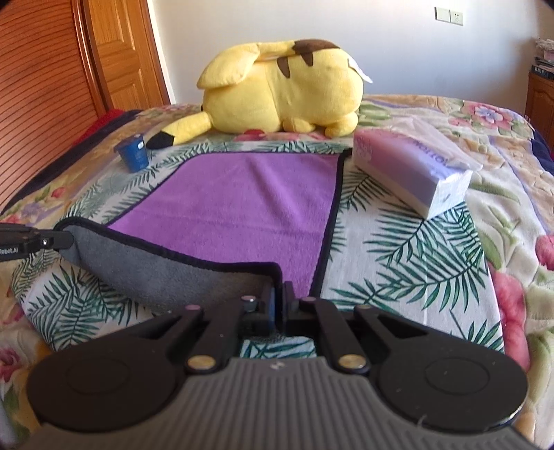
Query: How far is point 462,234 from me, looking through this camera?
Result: 23.5 cm.
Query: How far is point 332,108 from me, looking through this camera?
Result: 47.7 cm.
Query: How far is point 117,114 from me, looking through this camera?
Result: 76.6 cm.
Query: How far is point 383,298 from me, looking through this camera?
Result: 19.7 cm.
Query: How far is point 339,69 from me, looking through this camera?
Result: 43.5 cm.
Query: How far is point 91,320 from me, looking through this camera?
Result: 20.1 cm.
